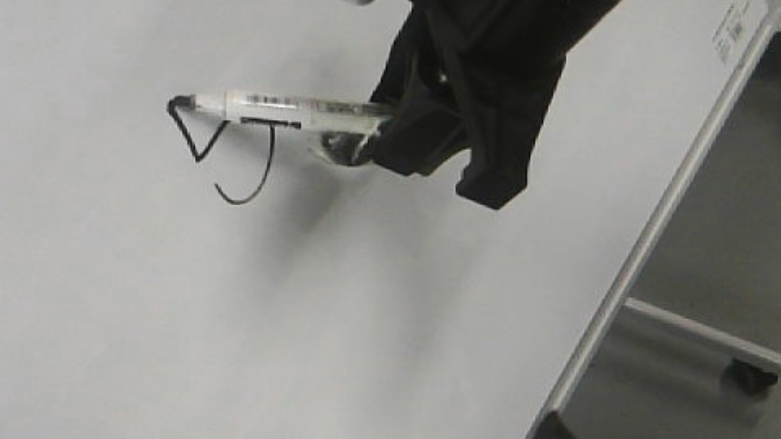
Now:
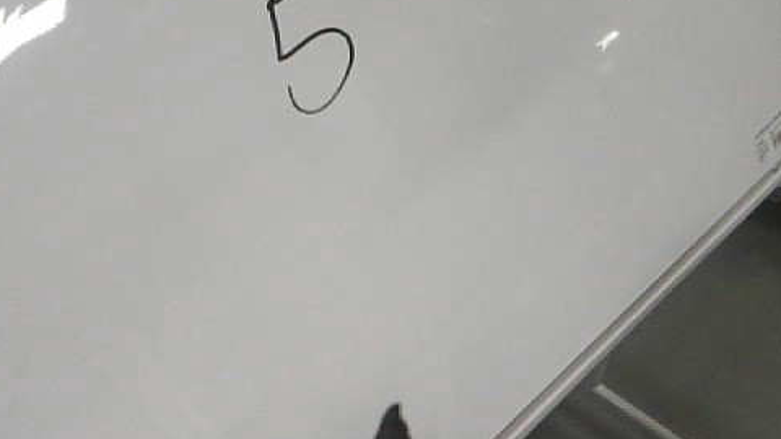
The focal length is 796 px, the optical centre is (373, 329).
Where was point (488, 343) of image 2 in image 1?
[492, 354]
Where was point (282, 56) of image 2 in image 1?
[198, 155]
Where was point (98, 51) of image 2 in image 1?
[7, 226]
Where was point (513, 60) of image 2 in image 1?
hidden
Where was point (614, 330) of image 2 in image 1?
[615, 292]
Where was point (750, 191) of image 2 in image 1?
[721, 97]
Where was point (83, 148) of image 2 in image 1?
[24, 329]
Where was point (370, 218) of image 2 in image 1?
[338, 280]
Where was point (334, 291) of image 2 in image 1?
[322, 366]
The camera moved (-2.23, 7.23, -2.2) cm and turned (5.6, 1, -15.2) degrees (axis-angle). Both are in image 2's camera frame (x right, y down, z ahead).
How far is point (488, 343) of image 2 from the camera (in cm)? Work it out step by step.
In image 1: (492, 354)
Lens distortion: small
Without the rotation = (492, 354) rotated by (-5.6, -1, 15.2) degrees = (458, 460)
Disparity in y = 460 − 343 = 117 px
Pixels from centre = 460 − 329 = 131 px
Depth = (focal length × move down − pixels from centre × move ahead) ÷ disparity = (796 × 7.23 − 131 × (-2.2)) ÷ 117 = (5755.08 − (-288.2)) ÷ 117 = 6043.28 ÷ 117 = 51.7 cm
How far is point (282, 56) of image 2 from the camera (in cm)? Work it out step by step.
In image 1: (198, 155)
Lens distortion: small
Without the rotation = (198, 155) rotated by (-5.6, -1, 15.2) degrees = (228, 193)
Disparity in y = 193 − 56 = 137 px
Pixels from centre = 193 − 329 = -136 px
Depth = (focal length × move down − pixels from centre × move ahead) ÷ disparity = (796 × 7.23 − (-136) × (-2.2)) ÷ 137 = (5755.08 − 299.2) ÷ 137 = 5455.88 ÷ 137 = 39.8 cm
